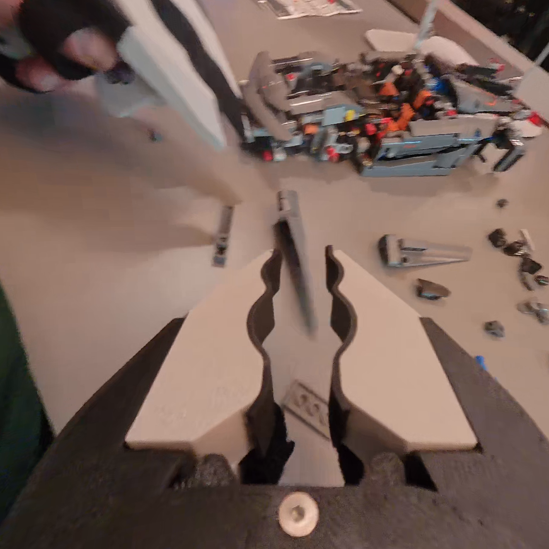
### how far past pixel (x=394, y=128) is pixel (x=397, y=7), depth-wise
[millimeters] Digits only.
245

### From the camera's point of view, which is nearer: pixel (x=519, y=278) or pixel (x=426, y=24)?
pixel (x=519, y=278)

### Between pixel (x=50, y=349) and pixel (x=98, y=402), which is at greater depth?
pixel (x=50, y=349)

### Find the distance between pixel (x=97, y=405) and the camera. [millimeters] Digits only.
72

### Estimate the distance that separates pixel (x=394, y=128) and pixel (x=50, y=349). [millimeters] Digits only.
297

### How far would I have to move to get from pixel (x=397, y=7) to pixel (x=519, y=278) in a straight line (millimeters)? Digits only.
519

